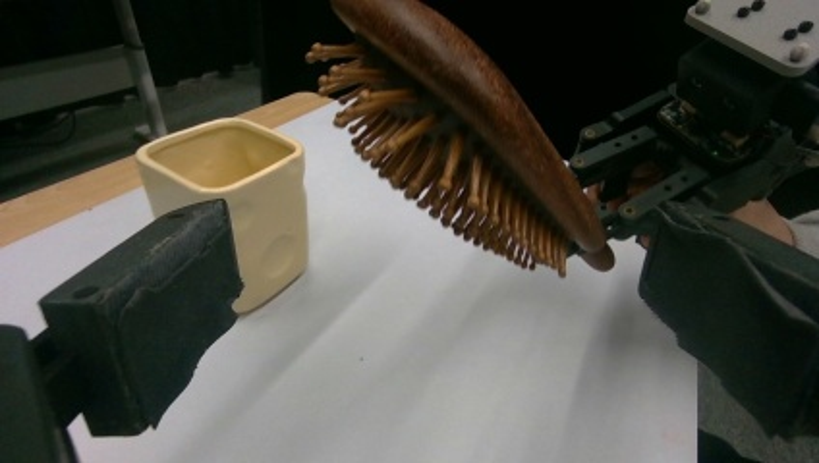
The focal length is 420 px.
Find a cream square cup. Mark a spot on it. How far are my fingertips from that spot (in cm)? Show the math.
Where the fingertips would meet: at (427, 213), depth ≈ 10.8 cm
Cream square cup: at (226, 159), depth ≈ 31.6 cm
Forward = object depth − fingertip depth = 31.6 − 10.8 = 20.8 cm
Right of the fingertips ≈ -14.2 cm
Down from the fingertips ≈ -5.0 cm
Distance = √(forward² + right² + down²) = √(20.8² + (-14.2)² + (-5.0)²) = 25.7 cm
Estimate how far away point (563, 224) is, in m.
0.16
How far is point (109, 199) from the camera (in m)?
0.42
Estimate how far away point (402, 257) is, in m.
0.37
